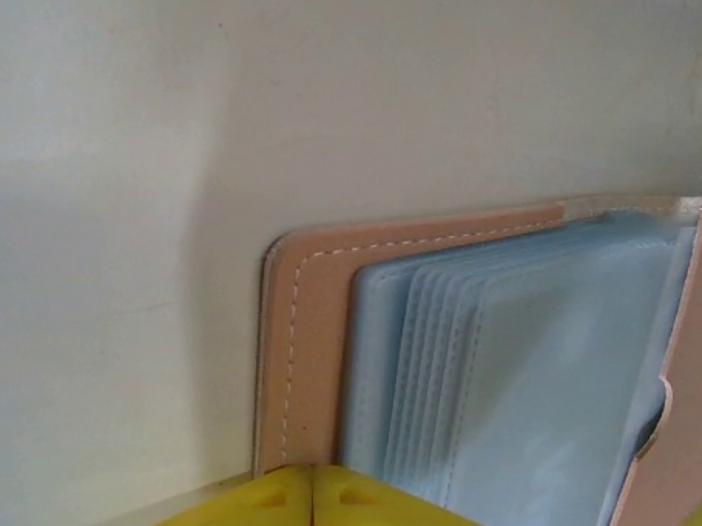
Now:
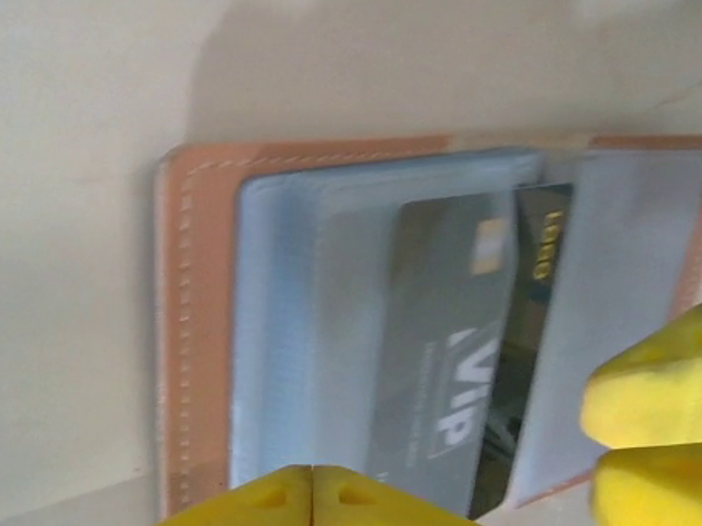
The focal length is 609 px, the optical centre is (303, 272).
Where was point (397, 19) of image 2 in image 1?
[518, 83]
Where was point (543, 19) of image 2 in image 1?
[655, 78]
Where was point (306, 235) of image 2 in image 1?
[422, 328]
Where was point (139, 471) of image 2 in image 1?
out of view
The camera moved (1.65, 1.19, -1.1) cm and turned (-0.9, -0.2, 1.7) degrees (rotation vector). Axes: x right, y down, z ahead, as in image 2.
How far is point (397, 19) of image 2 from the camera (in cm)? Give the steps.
Match in image 1: (518, 83)
Lens distortion: small
With the camera's turn undone = (518, 83) rotated by (0.9, 0.2, -1.7) degrees = (516, 66)
Disparity in x = 516 − 397 = 119 px
Pixels from centre = 516 − 303 = 213 px
Depth = (focal length × move right − pixels from centre × move ahead) ÷ disparity = (609 × 1.65 − 213 × (-1.1)) ÷ 119 = (1004.85 − (-234.3)) ÷ 119 = 1239.15 ÷ 119 = 10.4 cm
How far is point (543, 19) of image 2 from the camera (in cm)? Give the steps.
Match in image 1: (655, 78)
Lens distortion: small
With the camera's turn undone = (655, 78) rotated by (0.9, 0.2, -1.7) degrees = (654, 57)
Disparity in x = 654 − 543 = 111 px
Pixels from centre = 654 − 303 = 351 px
Depth = (focal length × move right − pixels from centre × move ahead) ÷ disparity = (609 × 1.65 − 351 × (-1.1)) ÷ 111 = (1004.85 − (-386.1)) ÷ 111 = 1390.95 ÷ 111 = 12.5 cm
